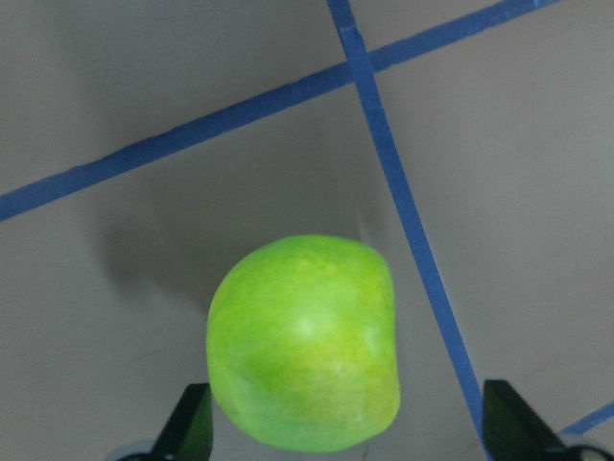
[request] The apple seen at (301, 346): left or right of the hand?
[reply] Left, that's it.
